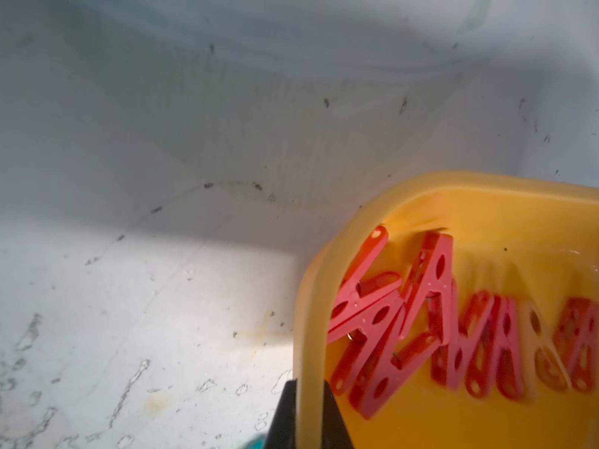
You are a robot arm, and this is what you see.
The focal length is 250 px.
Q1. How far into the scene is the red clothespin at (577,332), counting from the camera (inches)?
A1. Around 6.6 inches.

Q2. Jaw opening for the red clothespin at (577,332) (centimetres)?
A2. Around 2.8 centimetres.

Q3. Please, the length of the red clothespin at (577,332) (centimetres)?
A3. Around 5.9 centimetres.

